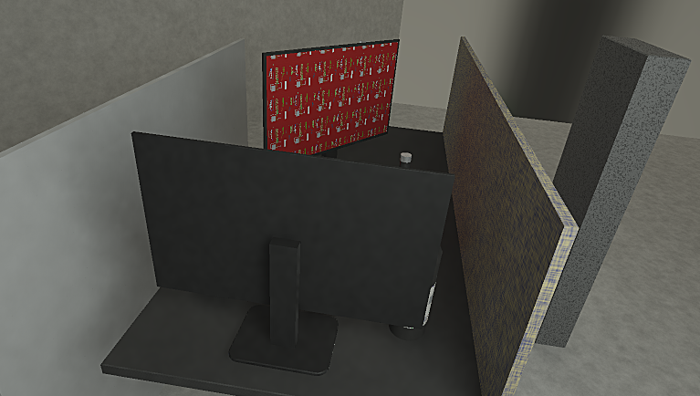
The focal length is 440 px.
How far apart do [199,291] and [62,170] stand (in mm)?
478

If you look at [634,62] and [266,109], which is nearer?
[266,109]

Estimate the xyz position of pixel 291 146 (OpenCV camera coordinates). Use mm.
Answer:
(-192, -170, 1459)

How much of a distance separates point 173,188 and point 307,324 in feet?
1.435

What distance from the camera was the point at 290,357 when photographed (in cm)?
95.9

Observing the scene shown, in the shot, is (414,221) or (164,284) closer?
(414,221)

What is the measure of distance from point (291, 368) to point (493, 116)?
2.589 ft

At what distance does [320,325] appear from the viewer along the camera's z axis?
1.046 meters

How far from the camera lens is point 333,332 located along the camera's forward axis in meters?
1.029

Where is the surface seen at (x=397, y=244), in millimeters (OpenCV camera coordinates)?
(90, 89, 843)

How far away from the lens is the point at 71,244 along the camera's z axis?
3.814 feet

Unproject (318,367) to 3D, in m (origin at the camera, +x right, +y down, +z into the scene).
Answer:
(-0.067, 0.357, 0.942)

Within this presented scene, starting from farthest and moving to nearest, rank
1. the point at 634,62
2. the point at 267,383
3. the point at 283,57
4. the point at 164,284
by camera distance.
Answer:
the point at 634,62 → the point at 283,57 → the point at 164,284 → the point at 267,383

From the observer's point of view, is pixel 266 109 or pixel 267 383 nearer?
pixel 267 383

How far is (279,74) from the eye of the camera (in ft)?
4.298

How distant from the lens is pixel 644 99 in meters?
1.573

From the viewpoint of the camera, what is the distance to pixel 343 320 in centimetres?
107.8

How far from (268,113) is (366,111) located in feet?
1.458

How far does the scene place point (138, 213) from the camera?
4.783ft

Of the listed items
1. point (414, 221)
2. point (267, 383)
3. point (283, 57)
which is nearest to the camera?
point (414, 221)

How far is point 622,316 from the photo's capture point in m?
2.405

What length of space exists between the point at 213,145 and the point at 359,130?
3.048ft

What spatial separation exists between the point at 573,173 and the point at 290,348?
1.577 meters
